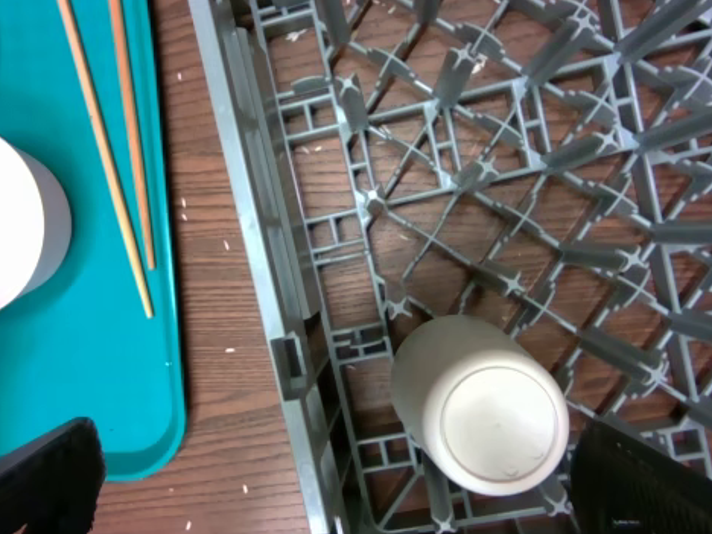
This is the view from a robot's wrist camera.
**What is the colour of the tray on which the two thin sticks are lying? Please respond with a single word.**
Teal

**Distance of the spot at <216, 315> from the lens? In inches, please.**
13.0 inches

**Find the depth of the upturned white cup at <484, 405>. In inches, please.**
7.3 inches

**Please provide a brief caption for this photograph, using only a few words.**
Upturned cup in a grey dish rack beside a tray

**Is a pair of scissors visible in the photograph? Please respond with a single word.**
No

